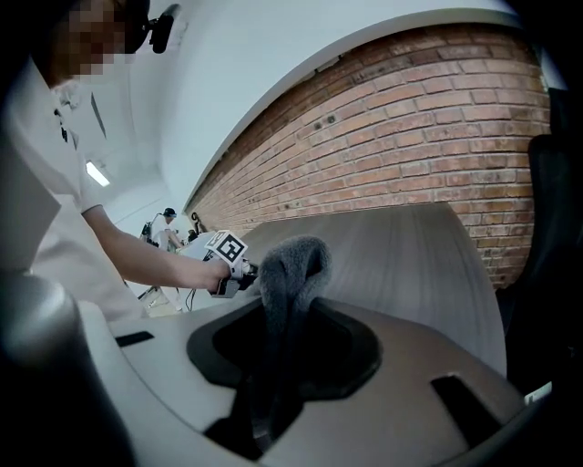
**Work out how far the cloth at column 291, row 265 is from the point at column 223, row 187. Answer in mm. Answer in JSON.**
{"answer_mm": 1542}

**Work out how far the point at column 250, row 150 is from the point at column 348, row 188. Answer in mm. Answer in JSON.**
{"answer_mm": 716}

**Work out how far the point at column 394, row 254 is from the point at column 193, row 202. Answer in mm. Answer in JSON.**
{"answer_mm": 3059}

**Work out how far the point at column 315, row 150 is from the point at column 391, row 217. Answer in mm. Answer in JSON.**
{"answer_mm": 474}

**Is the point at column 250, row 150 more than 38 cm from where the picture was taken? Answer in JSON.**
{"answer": true}

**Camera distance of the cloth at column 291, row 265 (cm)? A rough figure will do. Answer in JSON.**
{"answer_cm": 9}

